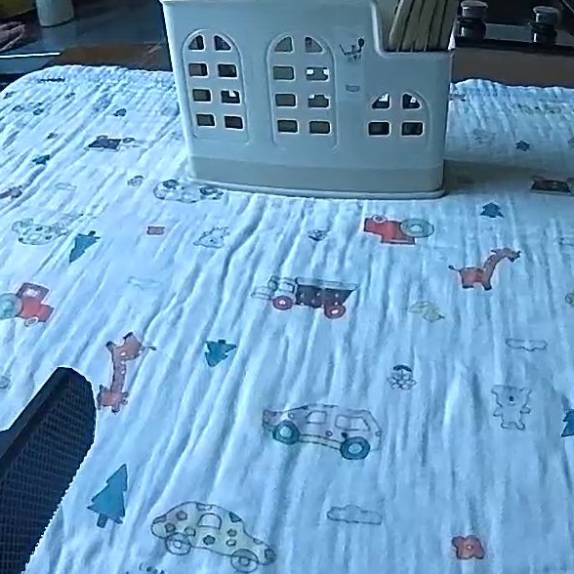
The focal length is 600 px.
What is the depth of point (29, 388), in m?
0.28
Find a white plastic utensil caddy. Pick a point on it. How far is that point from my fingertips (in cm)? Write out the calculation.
Where the fingertips would meet: pixel (336, 371), depth ≈ 12.9 cm
White plastic utensil caddy: pixel (293, 98), depth ≈ 39.2 cm
Forward = object depth - fingertip depth = 39.2 - 12.9 = 26.3 cm
Right of the fingertips ≈ -2.6 cm
Down from the fingertips ≈ -10.7 cm
Total distance = √(forward² + right² + down²) = √(26.3² + (-2.6)² + (-10.7)²) = 28.5 cm
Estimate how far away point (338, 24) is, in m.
0.36
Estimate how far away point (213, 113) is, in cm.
41.1
